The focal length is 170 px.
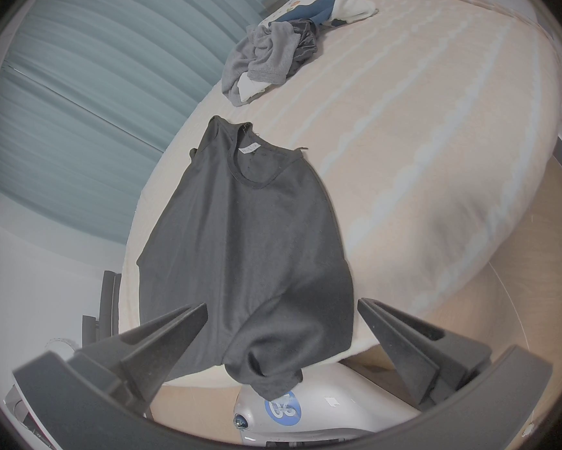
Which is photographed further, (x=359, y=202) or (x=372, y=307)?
(x=359, y=202)

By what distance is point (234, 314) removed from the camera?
166 millimetres

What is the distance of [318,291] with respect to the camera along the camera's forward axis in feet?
0.390

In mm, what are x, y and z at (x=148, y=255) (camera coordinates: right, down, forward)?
(-403, 97, 425)

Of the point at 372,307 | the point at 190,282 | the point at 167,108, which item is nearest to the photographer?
the point at 372,307

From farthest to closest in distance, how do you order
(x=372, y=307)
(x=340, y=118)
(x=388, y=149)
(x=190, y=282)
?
1. (x=190, y=282)
2. (x=340, y=118)
3. (x=388, y=149)
4. (x=372, y=307)

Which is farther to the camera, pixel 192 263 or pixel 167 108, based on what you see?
pixel 167 108

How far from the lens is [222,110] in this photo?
0.459m

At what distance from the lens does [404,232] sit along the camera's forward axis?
0.356 ft

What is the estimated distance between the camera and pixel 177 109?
1.131 m

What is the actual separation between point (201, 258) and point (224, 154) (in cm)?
19.3

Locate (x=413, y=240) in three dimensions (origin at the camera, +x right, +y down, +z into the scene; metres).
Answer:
(0.097, 0.012, 0.103)

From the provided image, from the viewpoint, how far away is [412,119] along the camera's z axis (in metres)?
0.119

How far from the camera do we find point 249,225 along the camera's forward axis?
0.197 meters

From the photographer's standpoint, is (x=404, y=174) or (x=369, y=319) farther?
(x=404, y=174)

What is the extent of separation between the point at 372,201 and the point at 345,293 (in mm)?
77

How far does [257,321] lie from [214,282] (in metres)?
0.095

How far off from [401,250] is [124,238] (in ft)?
9.566

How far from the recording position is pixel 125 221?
5.529 ft

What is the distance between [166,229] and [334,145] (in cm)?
42.5

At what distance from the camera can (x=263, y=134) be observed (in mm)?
256

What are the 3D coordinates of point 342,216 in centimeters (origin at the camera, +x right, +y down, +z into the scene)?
(5.4, -0.7, 14.2)

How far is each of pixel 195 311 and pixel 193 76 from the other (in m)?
1.696
